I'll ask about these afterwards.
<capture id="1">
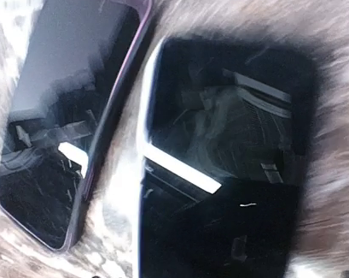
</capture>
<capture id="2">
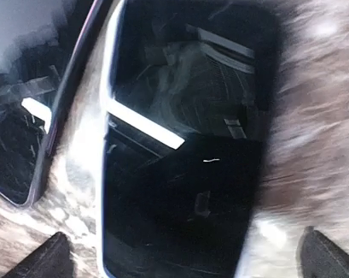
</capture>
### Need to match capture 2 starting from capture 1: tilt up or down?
down

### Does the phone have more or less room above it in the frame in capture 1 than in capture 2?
more

